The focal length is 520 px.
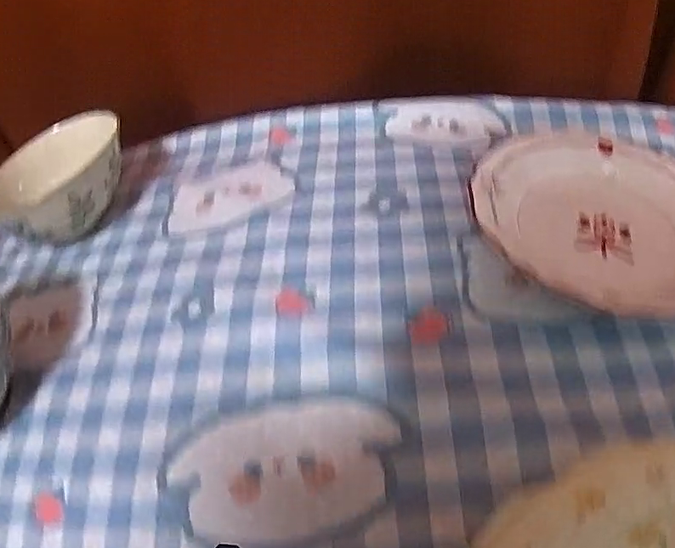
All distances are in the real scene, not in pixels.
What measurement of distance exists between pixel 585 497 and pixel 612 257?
0.172 meters

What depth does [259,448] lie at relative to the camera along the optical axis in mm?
233

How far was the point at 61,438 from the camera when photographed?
0.830 ft

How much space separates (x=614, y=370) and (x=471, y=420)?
0.269ft

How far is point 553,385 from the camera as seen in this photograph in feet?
0.768

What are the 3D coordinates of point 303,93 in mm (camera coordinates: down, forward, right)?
(-156, 433, -33)

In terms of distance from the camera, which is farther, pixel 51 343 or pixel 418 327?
pixel 51 343

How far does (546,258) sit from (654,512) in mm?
165

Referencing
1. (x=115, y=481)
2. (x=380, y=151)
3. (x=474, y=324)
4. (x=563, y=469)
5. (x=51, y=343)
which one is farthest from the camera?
(x=380, y=151)

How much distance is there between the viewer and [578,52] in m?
0.379

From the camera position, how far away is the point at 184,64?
40.4 centimetres

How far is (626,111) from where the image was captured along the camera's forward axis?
1.276 feet

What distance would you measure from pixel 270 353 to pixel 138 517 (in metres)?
0.107

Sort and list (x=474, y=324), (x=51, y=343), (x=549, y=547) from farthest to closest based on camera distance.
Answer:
1. (x=51, y=343)
2. (x=474, y=324)
3. (x=549, y=547)

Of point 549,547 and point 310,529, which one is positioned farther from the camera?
point 310,529

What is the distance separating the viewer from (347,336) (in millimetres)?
270

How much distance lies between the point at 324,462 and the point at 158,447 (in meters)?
0.087

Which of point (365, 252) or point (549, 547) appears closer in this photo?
point (549, 547)

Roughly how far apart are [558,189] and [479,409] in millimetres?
175

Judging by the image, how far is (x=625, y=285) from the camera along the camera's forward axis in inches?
10.40

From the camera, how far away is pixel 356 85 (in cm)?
42.7

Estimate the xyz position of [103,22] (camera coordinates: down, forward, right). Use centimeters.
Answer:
(-21.4, 36.0, -19.3)

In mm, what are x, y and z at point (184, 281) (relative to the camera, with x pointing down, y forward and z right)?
(1, 318, -95)
